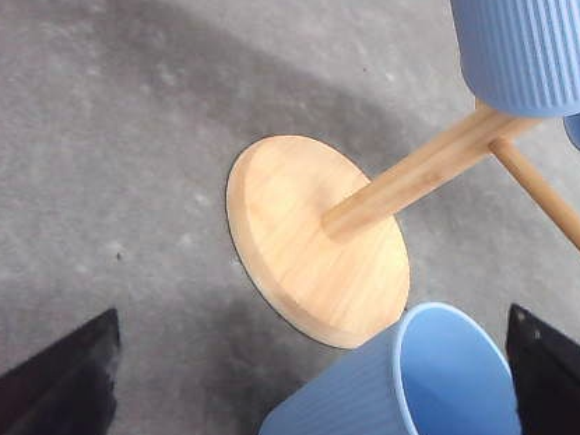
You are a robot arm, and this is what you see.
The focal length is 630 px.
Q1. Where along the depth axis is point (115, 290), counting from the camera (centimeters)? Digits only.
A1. 31.4

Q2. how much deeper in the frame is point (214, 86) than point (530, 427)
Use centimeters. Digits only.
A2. 32.1

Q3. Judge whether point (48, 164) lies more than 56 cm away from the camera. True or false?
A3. False.

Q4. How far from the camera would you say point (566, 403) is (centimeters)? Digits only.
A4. 9.9

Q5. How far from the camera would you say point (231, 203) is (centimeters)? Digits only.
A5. 38.6

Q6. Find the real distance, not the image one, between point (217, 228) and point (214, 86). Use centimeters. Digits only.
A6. 11.5

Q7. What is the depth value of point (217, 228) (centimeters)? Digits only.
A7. 37.5

